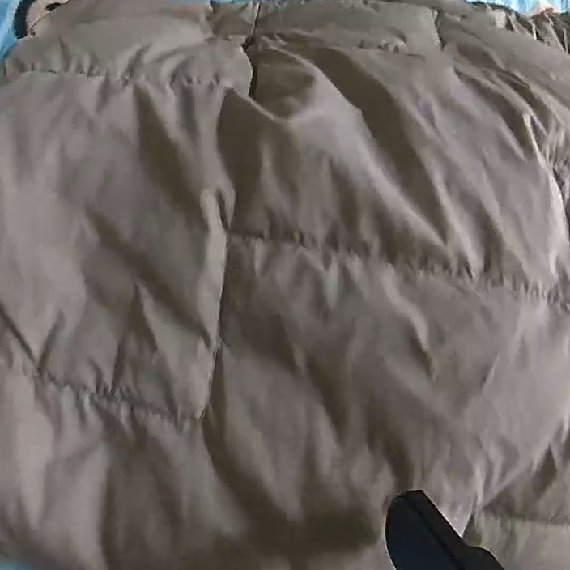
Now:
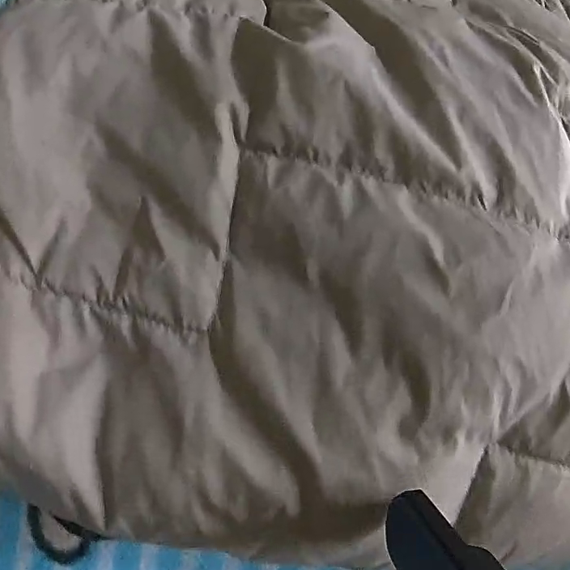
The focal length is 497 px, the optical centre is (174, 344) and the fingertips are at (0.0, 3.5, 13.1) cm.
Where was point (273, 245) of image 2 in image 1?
[261, 333]
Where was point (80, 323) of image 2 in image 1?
[81, 413]
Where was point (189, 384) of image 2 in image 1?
[185, 469]
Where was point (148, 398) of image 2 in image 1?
[147, 484]
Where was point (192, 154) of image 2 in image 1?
[180, 241]
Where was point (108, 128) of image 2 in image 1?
[99, 215]
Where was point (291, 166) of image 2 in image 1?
[277, 250]
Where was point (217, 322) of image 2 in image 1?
[209, 411]
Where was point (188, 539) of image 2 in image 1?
out of view
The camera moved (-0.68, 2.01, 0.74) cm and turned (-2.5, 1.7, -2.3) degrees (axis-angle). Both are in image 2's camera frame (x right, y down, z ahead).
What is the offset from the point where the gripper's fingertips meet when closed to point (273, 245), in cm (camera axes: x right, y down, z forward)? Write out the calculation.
In image 1: (261, 333)
Lens distortion: small
Without the rotation = (261, 333) rotated by (2.5, -1.7, 2.3) degrees = (247, 315)
Disparity in y = 315 - 245 = 70 px
Pixels from centre = 315 - 344 = -29 px
Depth = (focal length · move down - pixels from centre · move ahead) / disparity = (497 · 2.01 - (-29) · 0.74) / 70 = (998.97 - (-21.46)) / 70 = 1020.43 / 70 = 14.6 cm
Right of the camera = (x - centre x) · depth / focal length = (273 - 174) · 14.6 / 497 = 2.9 cm
Down from the camera = (y - centre y) · depth / focal length = (245 - 344) · 14.6 / 497 = -2.9 cm
From the fingertips = (right, down, depth) - fingertips = (2.9, -2.9, 14.6) - (0.0, 3.5, 13.1) = (2.9, -6.4, 1.5) cm
Would closing now pinch that exact spot? no
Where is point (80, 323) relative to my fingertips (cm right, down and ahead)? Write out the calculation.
In image 1: (81, 413)
Lens distortion: small
Without the rotation = (81, 413) rotated by (2.5, -1.7, 2.3) degrees = (64, 387)
Disparity in y = 387 - 323 = 64 px
Pixels from centre = 387 - 344 = 43 px
Depth = (focal length · move down - pixels from centre · move ahead) / disparity = (497 · 2.01 - 43 · 0.74) / 64 = (998.97 - 31.82) / 64 = 967.15 / 64 = 15.1 cm
Right of the camera = (x - centre x) · depth / focal length = (80 - 174) · 15.1 / 497 = -2.9 cm
Down from the camera = (y - centre y) · depth / focal length = (323 - 344) · 15.1 / 497 = -0.6 cm
From the fingertips = (right, down, depth) - fingertips = (-2.9, -0.6, 15.1) - (0.0, 3.5, 13.1) = (-2.9, -4.1, 2.0) cm
Would closing now pinch that exact spot? no
